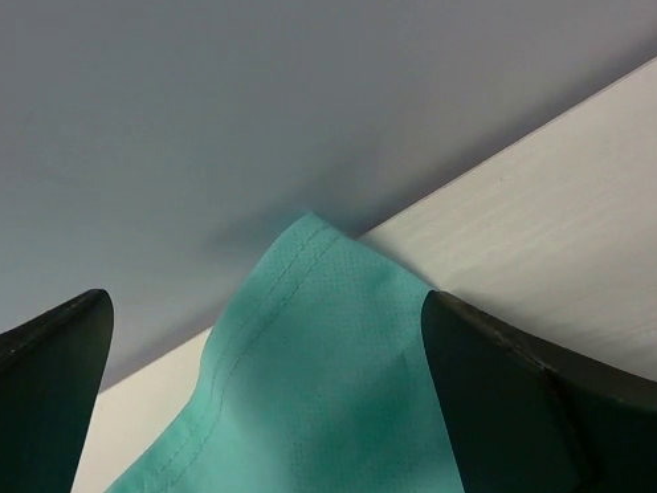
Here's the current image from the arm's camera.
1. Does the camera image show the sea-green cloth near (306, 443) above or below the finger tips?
Below
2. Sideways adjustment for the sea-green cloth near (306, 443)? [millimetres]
Right by 15 millimetres
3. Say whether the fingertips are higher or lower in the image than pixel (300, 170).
Lower
